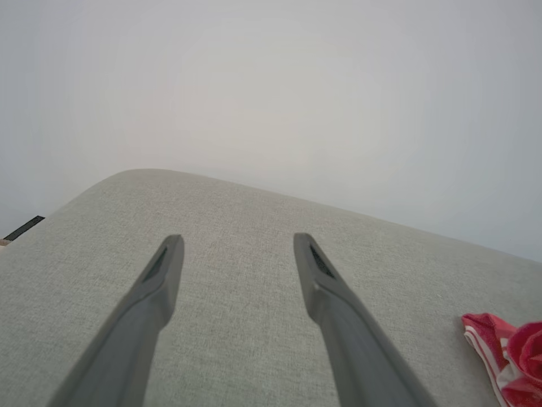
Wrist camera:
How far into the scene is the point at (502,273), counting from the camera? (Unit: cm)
Around 38 cm.
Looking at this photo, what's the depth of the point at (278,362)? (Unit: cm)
Maybe 22 cm.
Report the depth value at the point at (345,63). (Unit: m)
Maybe 0.50 m.
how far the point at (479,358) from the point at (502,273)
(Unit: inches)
Roughly 7 in in a straight line.
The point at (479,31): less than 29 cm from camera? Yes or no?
No.
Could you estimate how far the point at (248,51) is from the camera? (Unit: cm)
It's 50 cm away.
